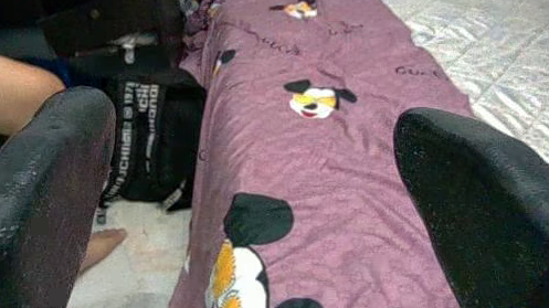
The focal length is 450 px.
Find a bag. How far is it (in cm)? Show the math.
Position in the image: (160, 105)
Edges: (149, 201), (155, 74)
Size in the image = sqrt((155 - 149)^2 + (201 - 74)^2) = 127 px
Physical size ≈ 34.3 cm
Distance from the camera = focal length * physical size / size in the image = 450 * 34.3 / 127 = 121.5 cm
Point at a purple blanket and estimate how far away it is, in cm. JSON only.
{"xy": [312, 264], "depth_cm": 50.9}
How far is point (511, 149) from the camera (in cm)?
7.1
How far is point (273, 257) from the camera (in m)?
0.530
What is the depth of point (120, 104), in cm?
114.4
